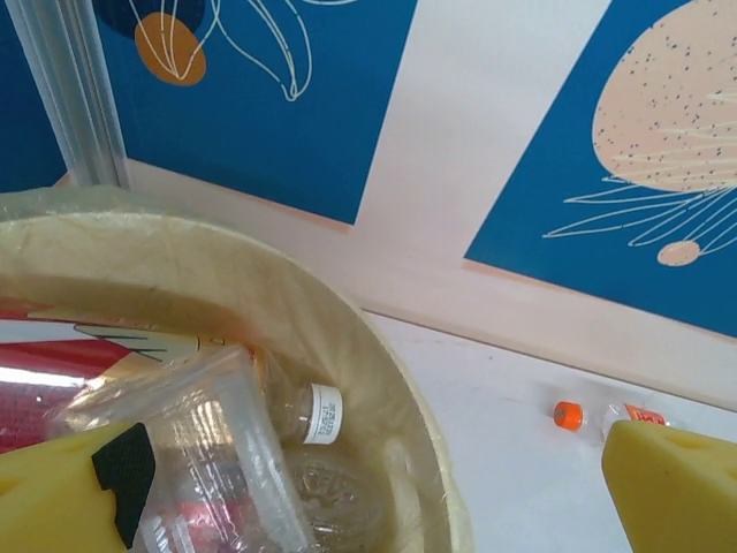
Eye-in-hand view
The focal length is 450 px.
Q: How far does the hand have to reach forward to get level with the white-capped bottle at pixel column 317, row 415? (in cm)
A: 10.3
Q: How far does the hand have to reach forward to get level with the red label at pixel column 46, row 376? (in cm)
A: 7.8
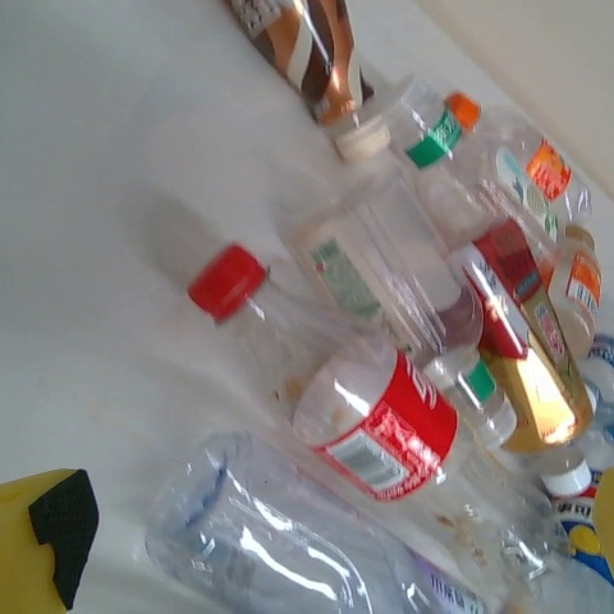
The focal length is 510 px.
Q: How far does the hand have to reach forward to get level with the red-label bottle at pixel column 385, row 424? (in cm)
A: 9.4
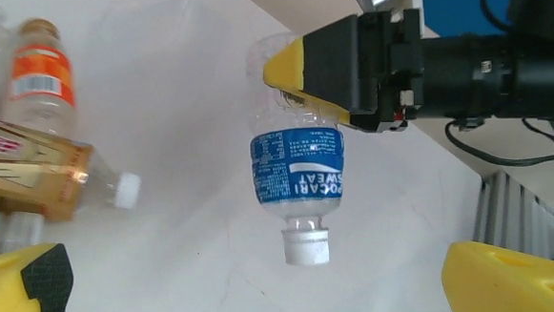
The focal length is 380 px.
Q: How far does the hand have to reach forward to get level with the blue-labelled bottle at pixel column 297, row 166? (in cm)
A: 13.9
